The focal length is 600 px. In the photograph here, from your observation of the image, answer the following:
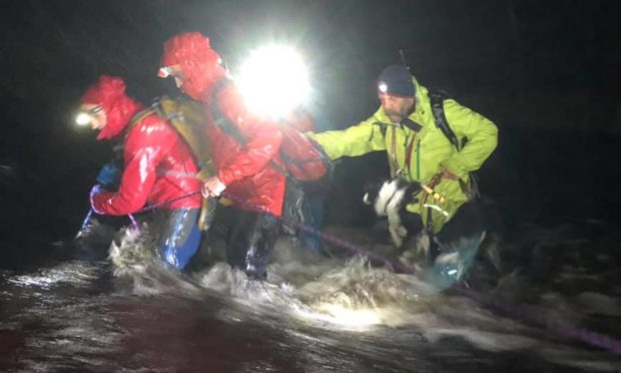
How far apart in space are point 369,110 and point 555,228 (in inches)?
259

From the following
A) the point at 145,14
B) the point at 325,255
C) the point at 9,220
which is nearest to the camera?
the point at 9,220

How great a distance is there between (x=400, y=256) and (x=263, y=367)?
382cm

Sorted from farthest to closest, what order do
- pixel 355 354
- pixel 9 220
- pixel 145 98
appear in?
pixel 145 98 > pixel 9 220 > pixel 355 354

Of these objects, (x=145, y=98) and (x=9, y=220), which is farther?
(x=145, y=98)

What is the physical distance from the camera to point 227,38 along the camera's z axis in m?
17.4

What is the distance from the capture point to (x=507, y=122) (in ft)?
51.5

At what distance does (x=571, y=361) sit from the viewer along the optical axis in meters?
4.11

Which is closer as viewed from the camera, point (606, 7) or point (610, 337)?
point (610, 337)

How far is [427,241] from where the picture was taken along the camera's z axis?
6.09 metres

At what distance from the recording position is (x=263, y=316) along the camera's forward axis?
13.9 ft

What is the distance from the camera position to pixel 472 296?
19.4 feet

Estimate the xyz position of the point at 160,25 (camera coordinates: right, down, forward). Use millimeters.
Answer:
(-4370, -4692, 17516)

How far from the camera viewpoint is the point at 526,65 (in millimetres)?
16188

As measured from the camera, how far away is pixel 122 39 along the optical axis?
1662cm

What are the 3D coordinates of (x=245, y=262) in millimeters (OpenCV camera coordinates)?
(-544, 637, 5055)

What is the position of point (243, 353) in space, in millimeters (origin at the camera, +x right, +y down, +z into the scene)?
(-363, 908, 3268)

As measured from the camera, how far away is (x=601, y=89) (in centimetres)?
1559

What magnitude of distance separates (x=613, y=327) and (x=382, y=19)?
43.3ft

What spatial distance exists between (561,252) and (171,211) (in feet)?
20.0

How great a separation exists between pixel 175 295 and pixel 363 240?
4815mm

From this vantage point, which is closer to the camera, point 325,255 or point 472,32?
point 325,255

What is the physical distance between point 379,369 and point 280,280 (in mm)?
2667
